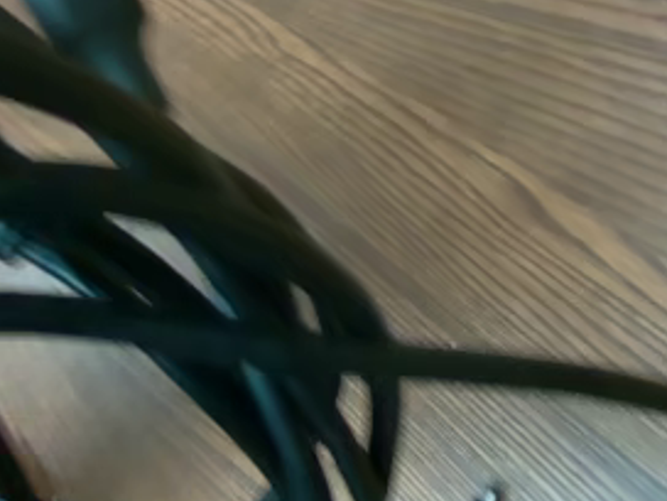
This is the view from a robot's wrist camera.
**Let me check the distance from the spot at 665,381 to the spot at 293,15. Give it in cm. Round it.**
I'd say 29 centimetres.

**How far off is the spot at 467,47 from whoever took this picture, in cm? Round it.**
Looks like 39 centimetres.

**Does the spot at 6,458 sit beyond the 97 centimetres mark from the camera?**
No

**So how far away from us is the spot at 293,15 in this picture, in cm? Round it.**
Approximately 47 centimetres.

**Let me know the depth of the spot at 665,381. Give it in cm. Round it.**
It's roughly 31 centimetres from the lens.

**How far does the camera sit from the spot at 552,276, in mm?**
That's 344 millimetres.

